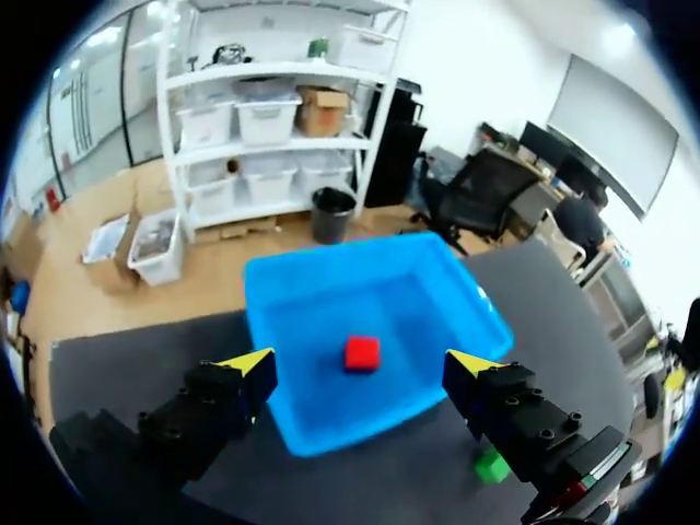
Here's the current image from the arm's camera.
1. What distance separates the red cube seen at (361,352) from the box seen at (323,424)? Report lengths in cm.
approx. 7.9 cm
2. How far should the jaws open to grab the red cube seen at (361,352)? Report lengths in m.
approx. 0.033 m
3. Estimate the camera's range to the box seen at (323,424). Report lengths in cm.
approx. 17.4 cm
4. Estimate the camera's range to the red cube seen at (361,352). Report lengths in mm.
approx. 200 mm
